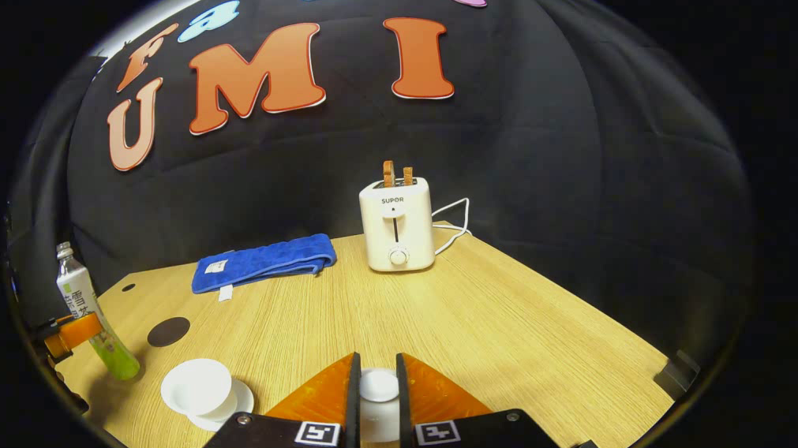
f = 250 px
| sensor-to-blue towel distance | 0.538 m |
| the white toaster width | 0.121 m |
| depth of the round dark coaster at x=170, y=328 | 0.318 m |
